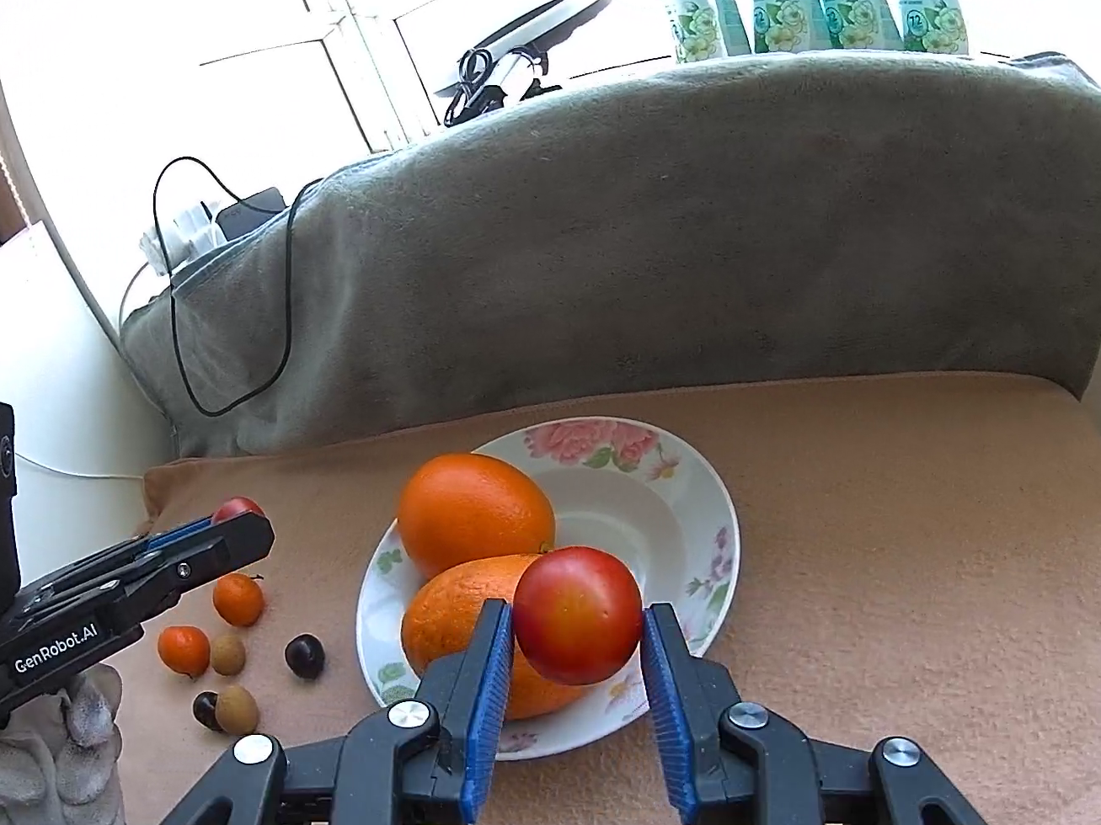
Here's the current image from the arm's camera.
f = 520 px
> In the real world, how wide is the red tomato @ (579, 605) in centimetres? Tell me briefly.
Somewhere near 2.9 cm.
> Tell me how far it is between the floral white plate @ (631, 491) and the red tomato @ (579, 605). Answer in centimetres. Tell me briefly.
About 14.7 cm.
> The floral white plate or the red tomato @ (579, 605), which one's closer? Tell me briefly.
The nearer one is the red tomato.
